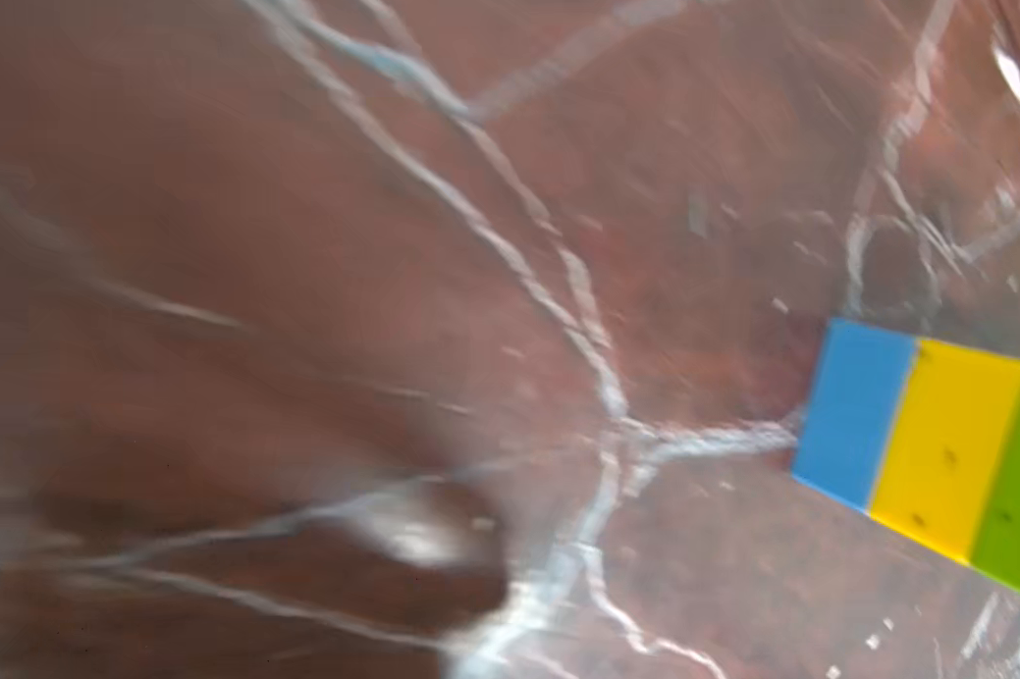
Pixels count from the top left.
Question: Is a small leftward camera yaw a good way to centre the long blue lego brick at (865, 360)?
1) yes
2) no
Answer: 2) no

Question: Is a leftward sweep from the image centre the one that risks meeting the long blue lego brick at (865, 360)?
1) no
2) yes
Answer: 1) no

